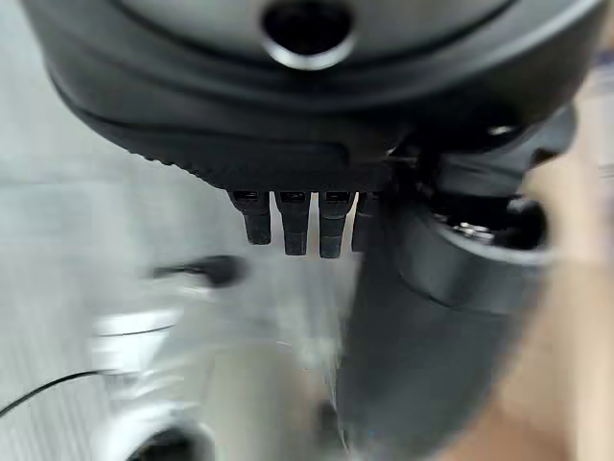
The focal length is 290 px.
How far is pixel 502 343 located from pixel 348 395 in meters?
0.067

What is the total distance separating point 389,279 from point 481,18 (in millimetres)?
69

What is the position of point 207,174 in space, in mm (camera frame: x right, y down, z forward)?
(-30, -18, 77)

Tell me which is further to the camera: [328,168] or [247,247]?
[247,247]

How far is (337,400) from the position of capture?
131mm

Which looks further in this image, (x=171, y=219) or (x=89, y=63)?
(x=171, y=219)

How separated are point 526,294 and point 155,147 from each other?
9.7 centimetres

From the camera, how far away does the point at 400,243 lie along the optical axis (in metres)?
0.086

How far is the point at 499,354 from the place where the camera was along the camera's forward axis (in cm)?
9.0

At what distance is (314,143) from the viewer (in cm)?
6.0

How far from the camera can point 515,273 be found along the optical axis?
7.2 centimetres

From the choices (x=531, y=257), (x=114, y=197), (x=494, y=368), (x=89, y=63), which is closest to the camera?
(x=89, y=63)

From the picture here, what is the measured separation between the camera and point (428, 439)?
0.110 metres

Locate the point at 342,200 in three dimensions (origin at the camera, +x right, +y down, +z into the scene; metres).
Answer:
(0.009, -0.017, 0.115)

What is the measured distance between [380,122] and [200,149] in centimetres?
3.9

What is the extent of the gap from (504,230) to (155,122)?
0.291 feet

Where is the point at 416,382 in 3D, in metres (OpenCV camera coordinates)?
(0.035, 0.051, 0.105)

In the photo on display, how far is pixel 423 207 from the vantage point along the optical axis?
79 millimetres

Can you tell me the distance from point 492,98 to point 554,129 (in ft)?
0.074

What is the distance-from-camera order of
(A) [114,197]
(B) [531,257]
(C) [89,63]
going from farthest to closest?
1. (A) [114,197]
2. (B) [531,257]
3. (C) [89,63]

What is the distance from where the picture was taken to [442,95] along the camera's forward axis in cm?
5.0

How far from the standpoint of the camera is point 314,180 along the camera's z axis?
0.080 metres
